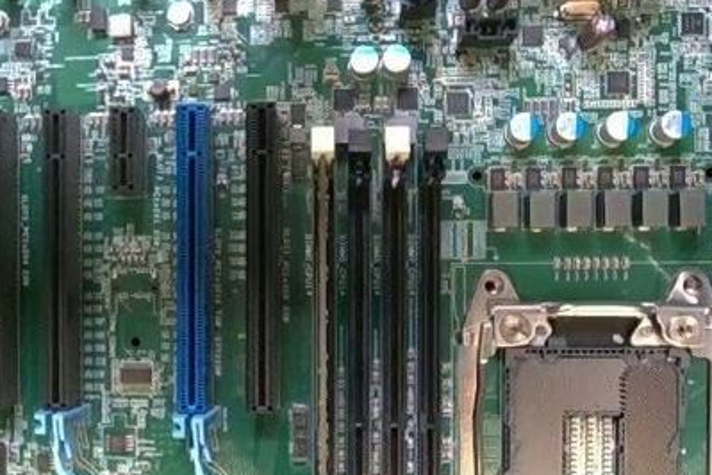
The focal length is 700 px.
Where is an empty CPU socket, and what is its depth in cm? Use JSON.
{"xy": [595, 441], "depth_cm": 20.4}
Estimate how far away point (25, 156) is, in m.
0.218
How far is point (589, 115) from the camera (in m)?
0.204
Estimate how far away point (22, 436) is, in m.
0.218
